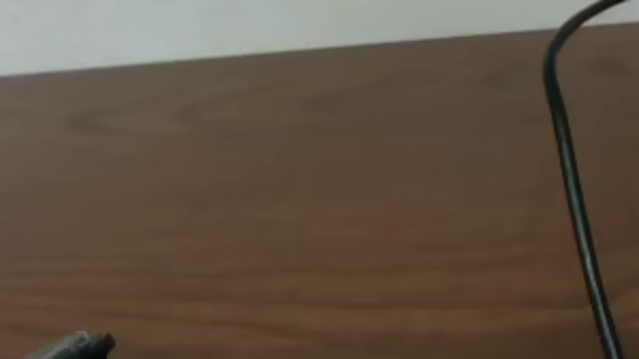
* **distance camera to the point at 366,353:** 0.33m.
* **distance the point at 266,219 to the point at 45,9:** 0.36m.
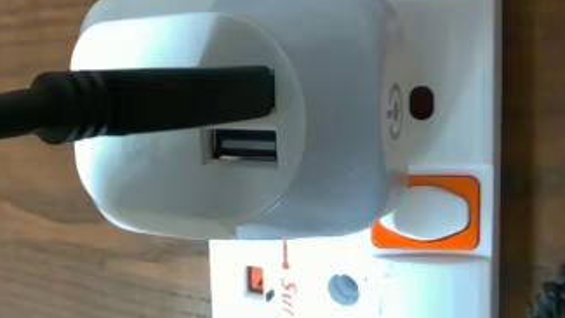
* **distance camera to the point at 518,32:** 0.13m.
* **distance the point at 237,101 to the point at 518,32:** 0.08m.
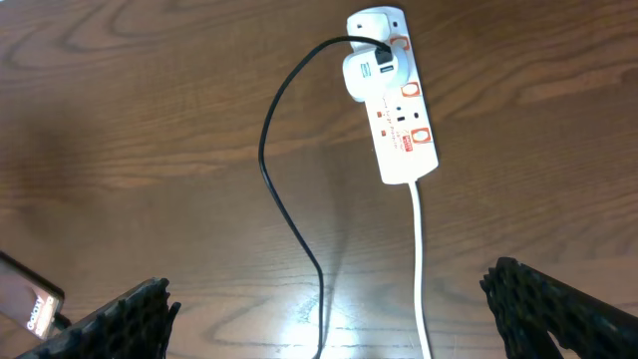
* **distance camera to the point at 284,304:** 0.42m.
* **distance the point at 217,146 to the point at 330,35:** 0.21m.
